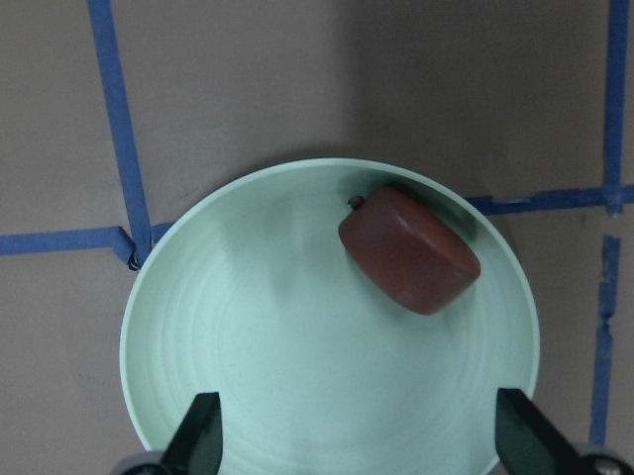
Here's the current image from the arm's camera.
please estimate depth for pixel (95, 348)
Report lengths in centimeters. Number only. 23.8
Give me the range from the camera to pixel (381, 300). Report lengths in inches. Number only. 9.3
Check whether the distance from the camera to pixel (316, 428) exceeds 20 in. No.
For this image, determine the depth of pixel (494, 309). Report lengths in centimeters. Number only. 23.0
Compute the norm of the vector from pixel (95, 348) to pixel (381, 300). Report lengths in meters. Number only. 0.151
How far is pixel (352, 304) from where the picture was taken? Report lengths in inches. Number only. 9.3
